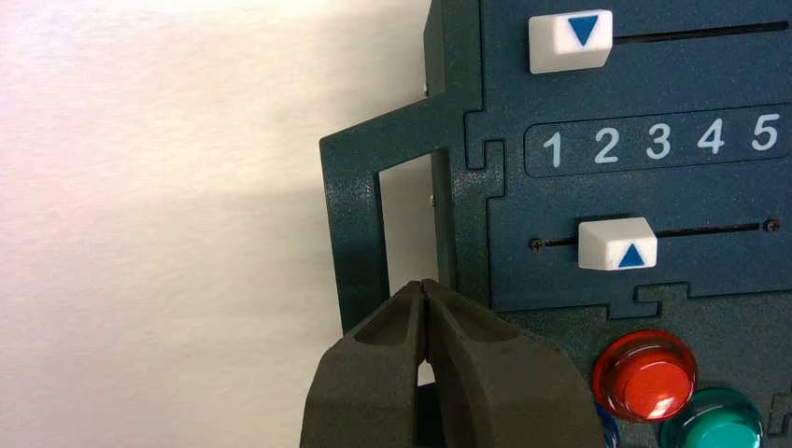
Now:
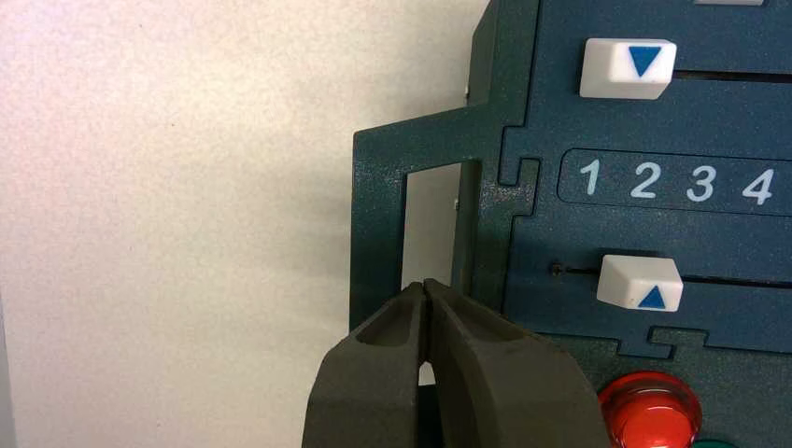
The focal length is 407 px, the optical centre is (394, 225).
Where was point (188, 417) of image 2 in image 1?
out of view
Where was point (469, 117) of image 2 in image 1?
moved
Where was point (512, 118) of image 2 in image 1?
moved
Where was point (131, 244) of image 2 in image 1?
out of view
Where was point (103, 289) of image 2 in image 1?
out of view
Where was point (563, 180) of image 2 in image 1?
moved
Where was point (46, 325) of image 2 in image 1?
out of view
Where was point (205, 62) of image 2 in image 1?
out of view
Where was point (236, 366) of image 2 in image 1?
out of view
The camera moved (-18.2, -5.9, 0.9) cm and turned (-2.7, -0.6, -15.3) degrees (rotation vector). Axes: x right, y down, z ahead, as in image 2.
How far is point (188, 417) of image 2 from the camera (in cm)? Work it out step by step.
In image 1: out of view, so can't triangulate
Estimated depth ≈ 24.6 cm
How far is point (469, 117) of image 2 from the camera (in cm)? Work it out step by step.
In image 1: it moved, so can't triangulate
Estimated depth ≈ 11.4 cm
